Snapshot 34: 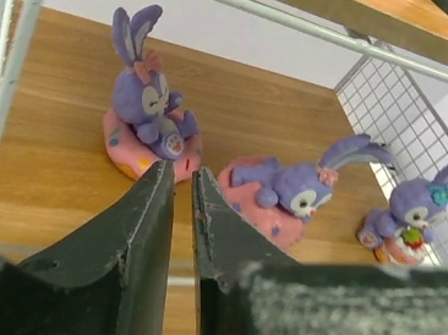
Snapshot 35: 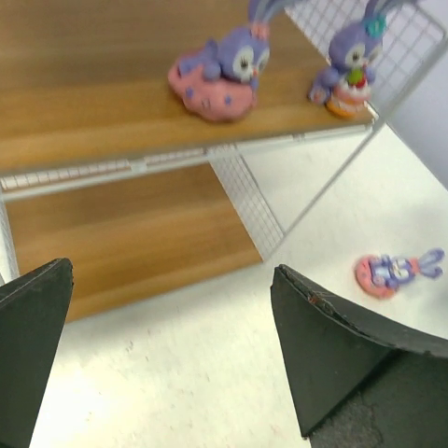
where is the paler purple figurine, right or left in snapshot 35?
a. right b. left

a

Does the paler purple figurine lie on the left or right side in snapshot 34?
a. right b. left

b

